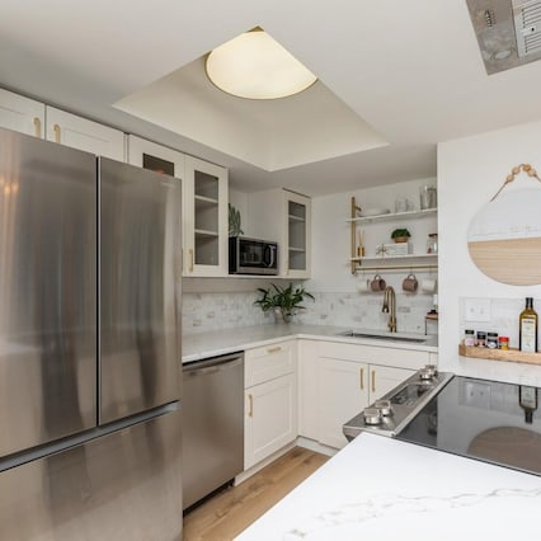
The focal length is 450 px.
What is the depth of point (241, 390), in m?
2.553
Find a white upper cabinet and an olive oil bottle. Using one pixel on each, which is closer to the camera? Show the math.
White upper cabinet: pixel (29, 117), depth ≈ 195.9 cm
Olive oil bottle: pixel (528, 327), depth ≈ 217.1 cm
Comparison: 195.9 < 217.1
Answer: white upper cabinet
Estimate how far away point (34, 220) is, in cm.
154.0
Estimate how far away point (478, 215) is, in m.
2.382
